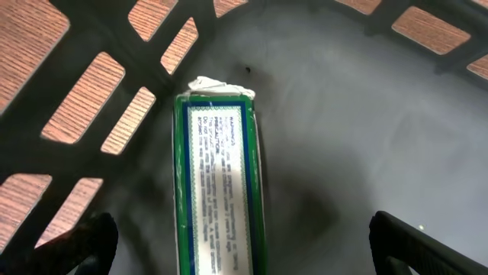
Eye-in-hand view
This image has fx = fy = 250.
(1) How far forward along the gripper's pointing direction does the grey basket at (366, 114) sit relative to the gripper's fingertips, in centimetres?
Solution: 3.4 cm
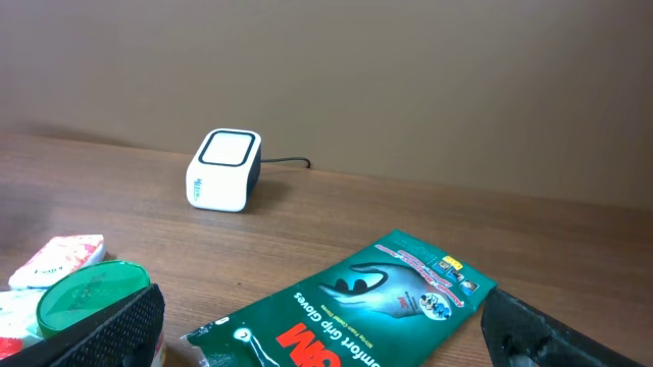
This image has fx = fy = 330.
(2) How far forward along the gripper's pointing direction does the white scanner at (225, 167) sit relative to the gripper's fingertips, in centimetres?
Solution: 36.4 cm
